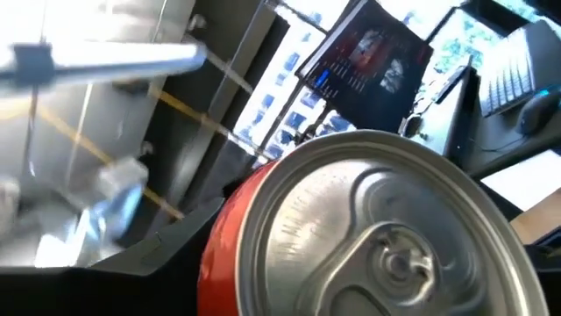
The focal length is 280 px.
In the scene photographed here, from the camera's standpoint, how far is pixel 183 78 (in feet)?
11.229

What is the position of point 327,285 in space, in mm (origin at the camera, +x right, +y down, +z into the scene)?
(9, 25, 57)

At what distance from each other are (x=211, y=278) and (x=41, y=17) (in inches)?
115.46

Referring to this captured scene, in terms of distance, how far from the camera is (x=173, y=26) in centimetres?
306.5

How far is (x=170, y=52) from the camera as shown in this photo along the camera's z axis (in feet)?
8.941

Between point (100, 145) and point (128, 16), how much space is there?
1.466 metres

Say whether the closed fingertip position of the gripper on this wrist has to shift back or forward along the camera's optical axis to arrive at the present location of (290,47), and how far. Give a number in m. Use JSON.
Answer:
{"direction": "forward", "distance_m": 3.105}

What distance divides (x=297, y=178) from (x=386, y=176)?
2.3 cm

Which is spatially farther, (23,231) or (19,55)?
(23,231)

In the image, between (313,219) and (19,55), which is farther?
(19,55)

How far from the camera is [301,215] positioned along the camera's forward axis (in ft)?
0.215

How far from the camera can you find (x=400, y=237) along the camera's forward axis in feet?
0.208

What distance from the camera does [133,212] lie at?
3.791 m

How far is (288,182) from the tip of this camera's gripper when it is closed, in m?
0.044

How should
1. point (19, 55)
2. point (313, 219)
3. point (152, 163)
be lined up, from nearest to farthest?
1. point (313, 219)
2. point (19, 55)
3. point (152, 163)

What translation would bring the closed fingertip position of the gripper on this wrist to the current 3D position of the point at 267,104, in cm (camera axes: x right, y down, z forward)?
(-19.2, -68.8, 328.5)

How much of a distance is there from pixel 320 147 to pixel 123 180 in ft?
12.970

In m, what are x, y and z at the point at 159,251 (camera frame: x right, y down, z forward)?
(-0.029, 0.021, 0.066)

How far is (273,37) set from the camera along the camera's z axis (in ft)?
10.513

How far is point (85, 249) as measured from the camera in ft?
10.917

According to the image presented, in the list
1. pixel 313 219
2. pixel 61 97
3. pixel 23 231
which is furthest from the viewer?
pixel 23 231

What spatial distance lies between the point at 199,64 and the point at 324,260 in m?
3.408

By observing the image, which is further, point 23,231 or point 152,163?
point 152,163

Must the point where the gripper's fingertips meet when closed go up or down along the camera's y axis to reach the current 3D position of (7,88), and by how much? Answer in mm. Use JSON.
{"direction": "up", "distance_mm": 466}

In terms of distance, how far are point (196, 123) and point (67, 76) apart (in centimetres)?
164.5

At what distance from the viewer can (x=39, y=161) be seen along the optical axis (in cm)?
282.9

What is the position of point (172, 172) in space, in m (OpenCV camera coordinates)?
(-1.474, 0.152, 3.770)
